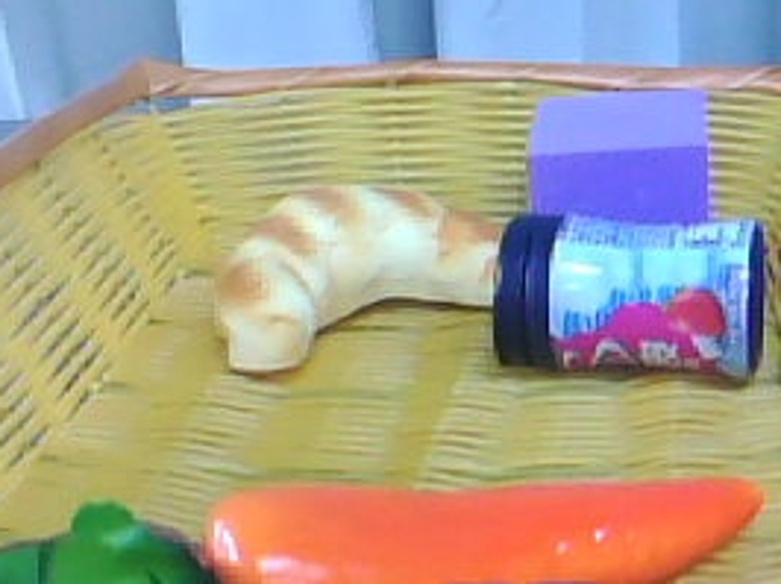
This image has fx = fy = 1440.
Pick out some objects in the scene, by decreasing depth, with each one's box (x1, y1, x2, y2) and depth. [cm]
croissant: [214, 185, 502, 373]; 46.4 cm
purple cube: [528, 88, 711, 223]; 45.9 cm
dark blue can: [493, 214, 766, 382]; 42.5 cm

